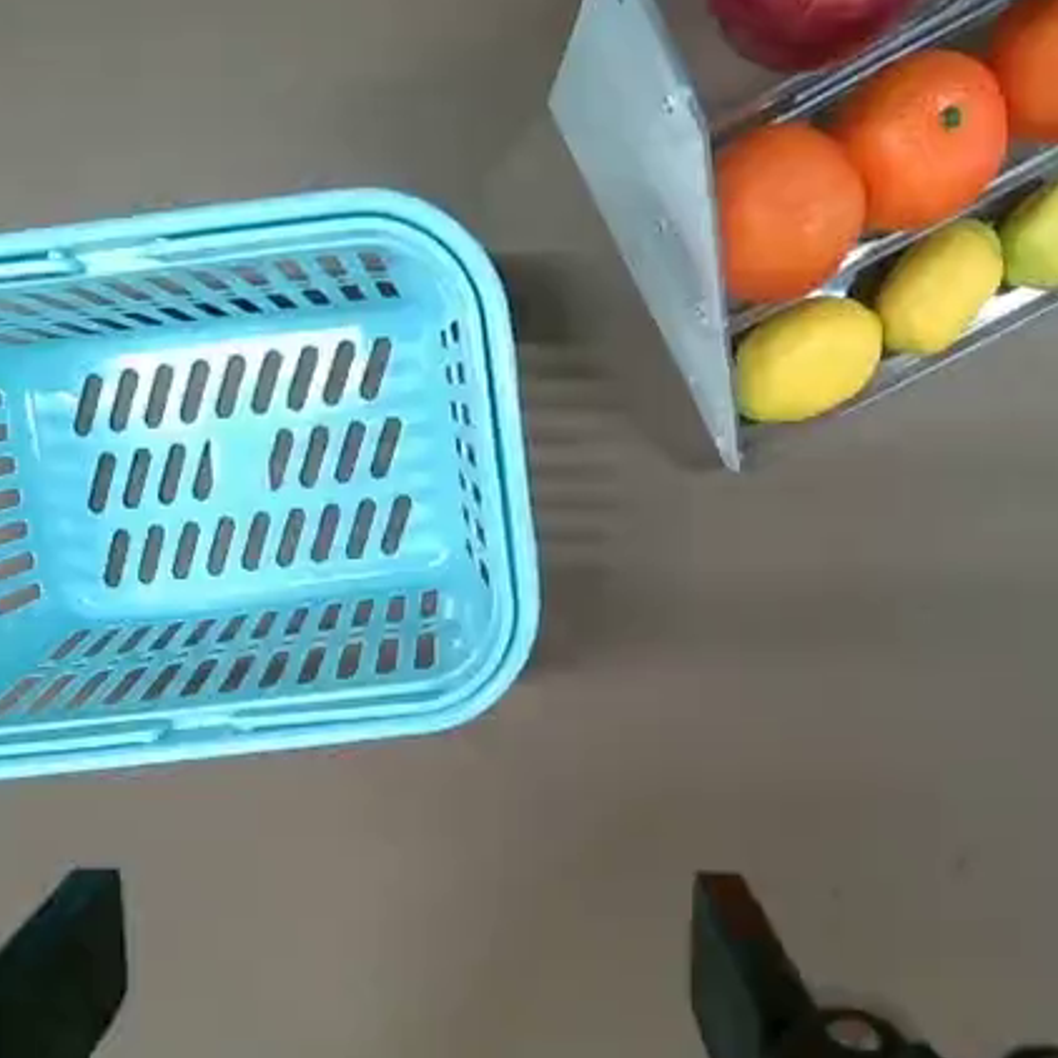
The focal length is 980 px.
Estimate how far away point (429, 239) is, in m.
0.395
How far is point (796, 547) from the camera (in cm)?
59.5
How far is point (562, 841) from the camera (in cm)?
63.0
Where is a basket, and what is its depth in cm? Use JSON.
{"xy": [500, 460], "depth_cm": 41.5}
